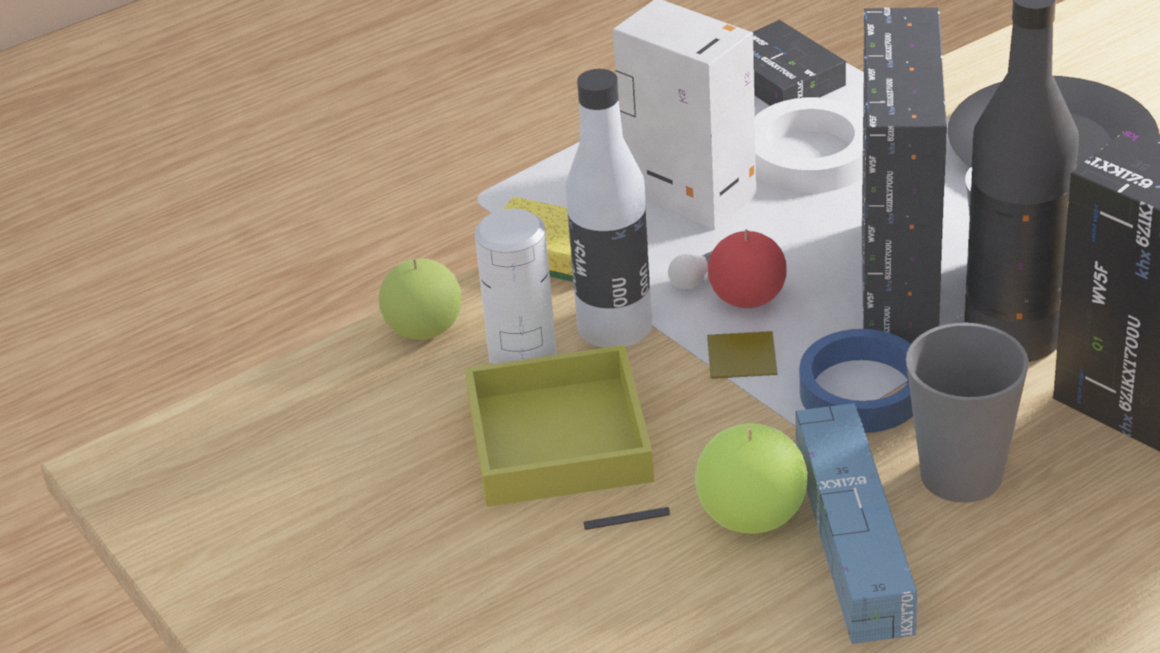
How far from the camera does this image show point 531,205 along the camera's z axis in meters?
1.96

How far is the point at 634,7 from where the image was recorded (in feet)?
13.20

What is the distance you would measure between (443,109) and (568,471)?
2.16 metres

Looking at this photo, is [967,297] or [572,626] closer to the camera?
[572,626]

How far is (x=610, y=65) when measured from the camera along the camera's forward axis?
388.1cm

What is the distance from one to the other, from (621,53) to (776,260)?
0.729ft

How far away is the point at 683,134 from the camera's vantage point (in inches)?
75.77

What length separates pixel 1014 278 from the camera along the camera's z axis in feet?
5.75

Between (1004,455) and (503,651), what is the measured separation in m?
0.38

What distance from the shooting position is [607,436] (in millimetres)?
1766

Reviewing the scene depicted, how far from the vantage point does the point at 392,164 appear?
12.132ft

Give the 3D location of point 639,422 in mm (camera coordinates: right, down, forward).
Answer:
(44, 71, 1735)

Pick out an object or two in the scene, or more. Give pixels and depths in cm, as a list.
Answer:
- bottle (1022, 191): 170.4 cm

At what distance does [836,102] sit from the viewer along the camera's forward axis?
2057 millimetres

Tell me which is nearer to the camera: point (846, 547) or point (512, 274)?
point (846, 547)

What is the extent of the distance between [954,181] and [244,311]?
164.6 cm

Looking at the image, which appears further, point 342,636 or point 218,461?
point 218,461

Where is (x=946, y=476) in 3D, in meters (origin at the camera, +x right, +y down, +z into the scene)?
(0.261, 0.106, 1.674)
